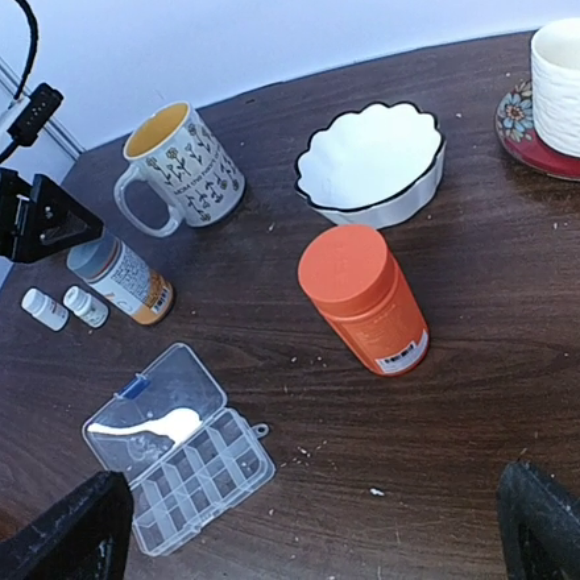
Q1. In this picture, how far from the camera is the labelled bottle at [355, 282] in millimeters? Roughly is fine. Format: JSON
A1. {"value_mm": 228}

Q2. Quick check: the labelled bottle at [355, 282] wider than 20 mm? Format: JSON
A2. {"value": true}

